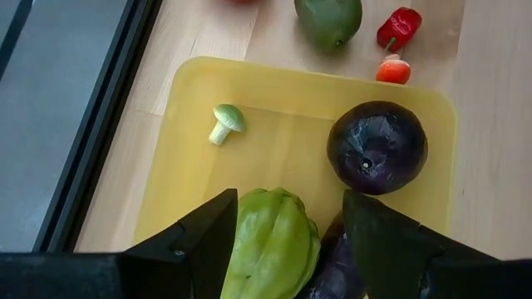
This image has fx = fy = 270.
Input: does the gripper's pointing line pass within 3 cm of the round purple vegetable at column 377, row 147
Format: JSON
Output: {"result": false}
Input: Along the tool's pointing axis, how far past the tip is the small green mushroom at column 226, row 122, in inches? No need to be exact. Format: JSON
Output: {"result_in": 5}
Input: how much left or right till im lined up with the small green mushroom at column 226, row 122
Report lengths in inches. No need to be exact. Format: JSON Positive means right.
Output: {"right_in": -2}
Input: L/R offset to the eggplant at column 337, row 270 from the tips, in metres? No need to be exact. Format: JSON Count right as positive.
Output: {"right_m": 0.04}
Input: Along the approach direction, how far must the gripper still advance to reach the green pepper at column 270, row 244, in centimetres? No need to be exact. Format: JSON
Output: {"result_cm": 4}
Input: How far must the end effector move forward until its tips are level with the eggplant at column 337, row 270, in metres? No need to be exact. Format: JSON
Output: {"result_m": 0.05}
